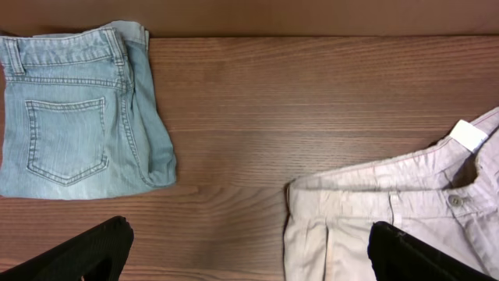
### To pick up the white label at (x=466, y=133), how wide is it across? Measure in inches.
1.8in.

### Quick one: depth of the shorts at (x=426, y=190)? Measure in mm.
379mm.

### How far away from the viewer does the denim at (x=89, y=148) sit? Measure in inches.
15.1in.

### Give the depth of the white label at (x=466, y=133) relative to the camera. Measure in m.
0.390m.

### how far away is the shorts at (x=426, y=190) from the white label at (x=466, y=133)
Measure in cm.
11.1cm.

